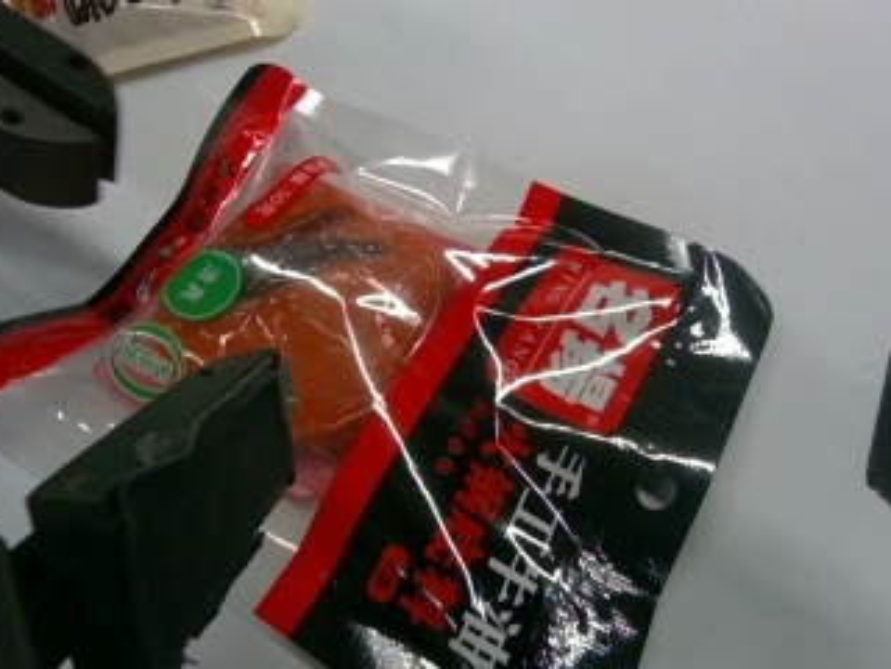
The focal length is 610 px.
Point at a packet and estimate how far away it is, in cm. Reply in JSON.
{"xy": [519, 341], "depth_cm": 13.6}
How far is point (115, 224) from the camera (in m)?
0.171
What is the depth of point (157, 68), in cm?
19.8
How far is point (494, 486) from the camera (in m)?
0.122
